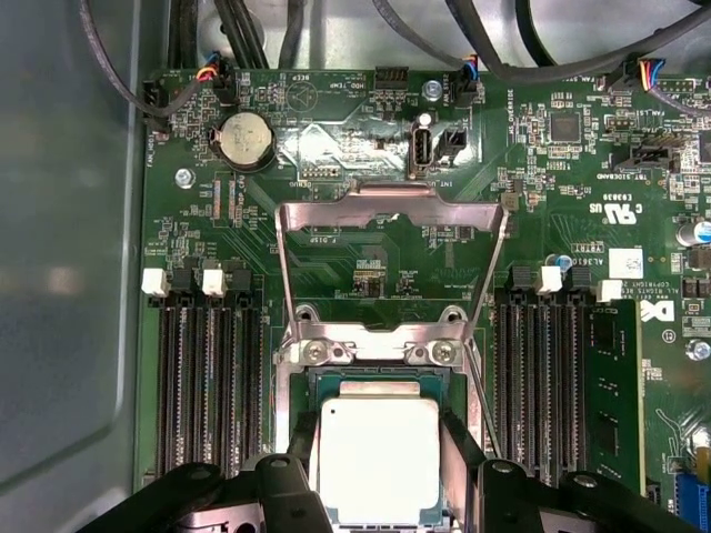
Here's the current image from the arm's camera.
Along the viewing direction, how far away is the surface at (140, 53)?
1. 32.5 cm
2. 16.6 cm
2
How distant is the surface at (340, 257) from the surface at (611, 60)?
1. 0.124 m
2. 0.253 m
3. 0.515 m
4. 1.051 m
1
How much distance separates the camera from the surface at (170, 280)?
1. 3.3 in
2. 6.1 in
2
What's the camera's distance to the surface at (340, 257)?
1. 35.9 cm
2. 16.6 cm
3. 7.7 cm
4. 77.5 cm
2
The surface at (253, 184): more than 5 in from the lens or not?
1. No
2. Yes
2
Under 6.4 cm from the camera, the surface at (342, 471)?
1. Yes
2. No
2
